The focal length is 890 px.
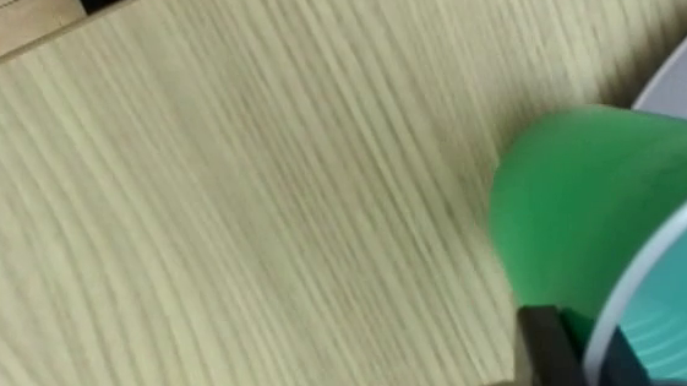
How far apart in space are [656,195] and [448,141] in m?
0.128

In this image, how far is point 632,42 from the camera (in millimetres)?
279

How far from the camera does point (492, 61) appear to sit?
0.277 metres

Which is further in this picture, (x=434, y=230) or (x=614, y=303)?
(x=434, y=230)

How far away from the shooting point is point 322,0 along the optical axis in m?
0.269

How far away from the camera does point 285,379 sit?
0.291 meters

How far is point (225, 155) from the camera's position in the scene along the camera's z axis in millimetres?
276

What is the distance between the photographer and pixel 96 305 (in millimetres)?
281

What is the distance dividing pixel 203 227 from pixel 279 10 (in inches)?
2.72

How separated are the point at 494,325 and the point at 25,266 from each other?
0.488 ft

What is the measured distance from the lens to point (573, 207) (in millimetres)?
188

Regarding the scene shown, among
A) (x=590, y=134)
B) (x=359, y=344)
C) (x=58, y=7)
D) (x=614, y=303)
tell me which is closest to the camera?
(x=614, y=303)

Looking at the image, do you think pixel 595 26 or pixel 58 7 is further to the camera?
pixel 58 7

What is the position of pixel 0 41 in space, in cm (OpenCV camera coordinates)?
(-34.7, -15.2, 95.4)

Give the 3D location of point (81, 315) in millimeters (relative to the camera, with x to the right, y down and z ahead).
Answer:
(-81, 38, 281)

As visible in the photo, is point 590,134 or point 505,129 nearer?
point 590,134

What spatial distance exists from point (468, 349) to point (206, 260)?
9.1 cm

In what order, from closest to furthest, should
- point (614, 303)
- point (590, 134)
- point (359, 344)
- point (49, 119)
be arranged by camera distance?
1. point (614, 303)
2. point (590, 134)
3. point (49, 119)
4. point (359, 344)

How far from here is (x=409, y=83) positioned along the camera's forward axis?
27.6 cm

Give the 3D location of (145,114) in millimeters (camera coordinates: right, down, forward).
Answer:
(-58, -23, 271)

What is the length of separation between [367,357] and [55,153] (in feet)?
0.377

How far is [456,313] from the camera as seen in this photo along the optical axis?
292 mm

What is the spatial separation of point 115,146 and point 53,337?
0.064 m
